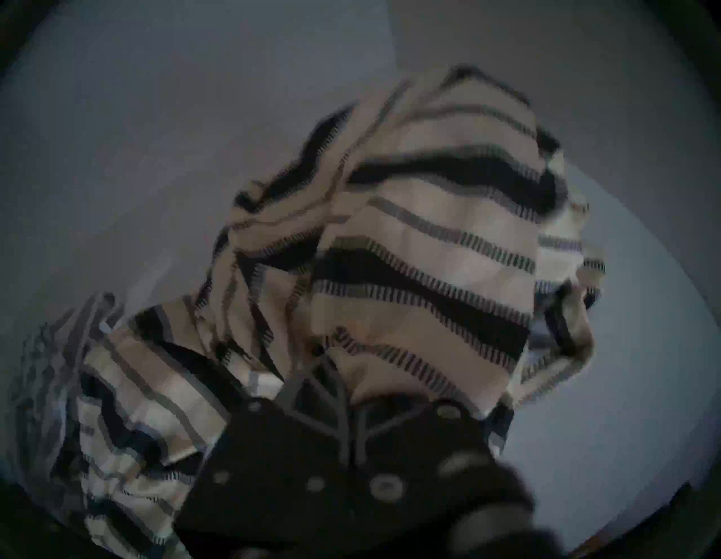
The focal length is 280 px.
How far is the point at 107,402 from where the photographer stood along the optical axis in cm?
12.8

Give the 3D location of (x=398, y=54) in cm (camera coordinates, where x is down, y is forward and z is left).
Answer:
(-32.3, 36.3, -6.1)

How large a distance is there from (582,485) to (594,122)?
0.765 feet

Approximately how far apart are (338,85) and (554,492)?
0.48 metres

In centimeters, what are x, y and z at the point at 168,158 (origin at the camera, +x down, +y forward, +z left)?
(-16.6, 35.2, 26.6)

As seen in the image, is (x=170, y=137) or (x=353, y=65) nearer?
(x=170, y=137)

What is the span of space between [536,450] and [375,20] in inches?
19.05

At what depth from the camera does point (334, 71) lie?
1.168 feet

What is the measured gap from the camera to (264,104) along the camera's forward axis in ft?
1.17

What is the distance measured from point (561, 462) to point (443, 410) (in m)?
0.11

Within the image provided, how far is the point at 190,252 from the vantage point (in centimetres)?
28.9

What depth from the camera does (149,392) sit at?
0.426 feet

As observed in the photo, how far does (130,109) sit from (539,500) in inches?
20.67

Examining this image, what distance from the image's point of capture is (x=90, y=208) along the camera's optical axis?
13.51 inches

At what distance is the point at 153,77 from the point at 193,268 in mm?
245

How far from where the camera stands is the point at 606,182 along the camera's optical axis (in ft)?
0.58

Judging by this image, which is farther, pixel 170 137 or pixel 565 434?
pixel 170 137

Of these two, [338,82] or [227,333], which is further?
[338,82]

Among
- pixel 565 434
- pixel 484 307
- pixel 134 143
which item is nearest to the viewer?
pixel 484 307

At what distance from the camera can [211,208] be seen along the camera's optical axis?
0.32 meters

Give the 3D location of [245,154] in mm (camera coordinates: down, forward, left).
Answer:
(-172, 373, 158)

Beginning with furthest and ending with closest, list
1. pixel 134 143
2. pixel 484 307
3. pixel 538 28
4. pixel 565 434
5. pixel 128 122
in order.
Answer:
pixel 134 143, pixel 128 122, pixel 538 28, pixel 565 434, pixel 484 307

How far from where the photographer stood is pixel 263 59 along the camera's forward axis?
0.31 meters
